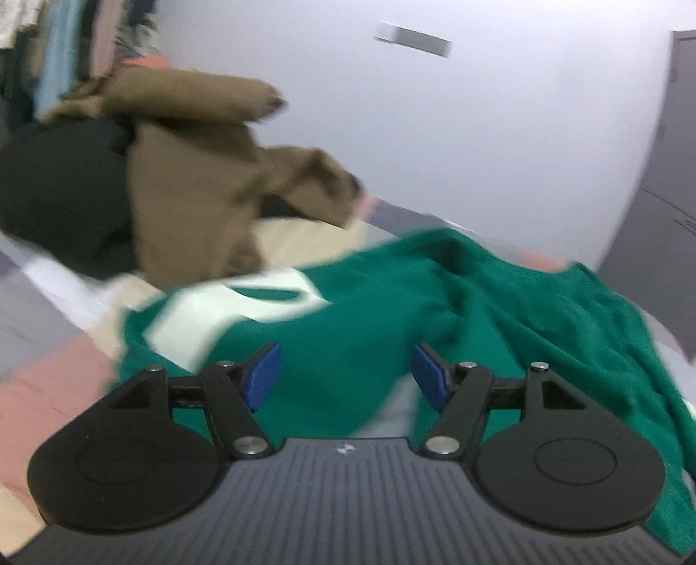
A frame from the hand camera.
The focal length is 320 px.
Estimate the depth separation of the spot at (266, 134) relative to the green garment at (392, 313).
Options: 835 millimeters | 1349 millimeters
1349 millimeters
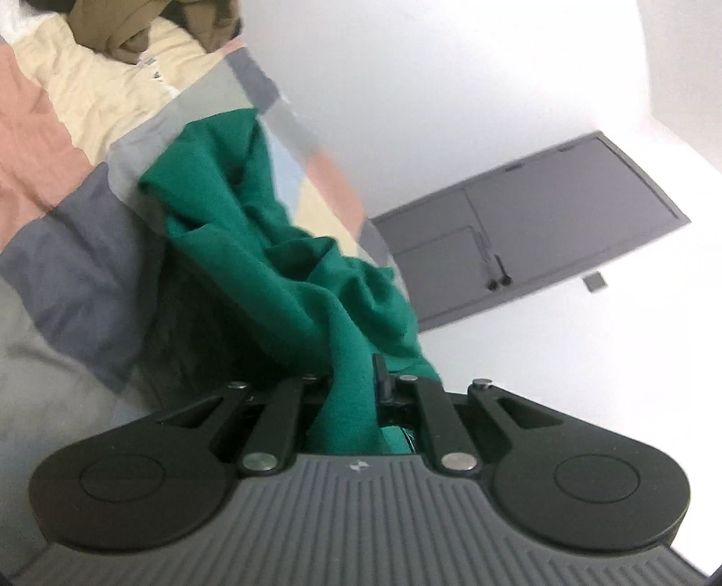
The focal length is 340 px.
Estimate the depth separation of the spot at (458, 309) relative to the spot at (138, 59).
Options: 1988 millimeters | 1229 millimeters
1229 millimeters
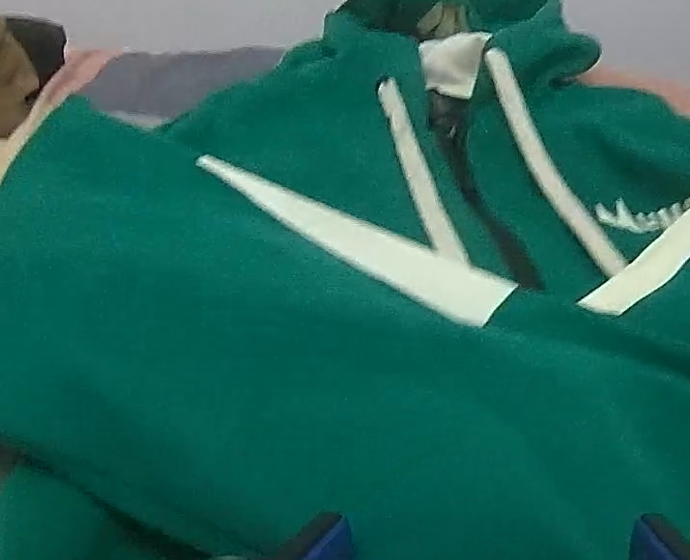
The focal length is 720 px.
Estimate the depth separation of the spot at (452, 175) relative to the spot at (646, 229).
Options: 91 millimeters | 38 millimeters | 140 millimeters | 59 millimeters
59 millimeters
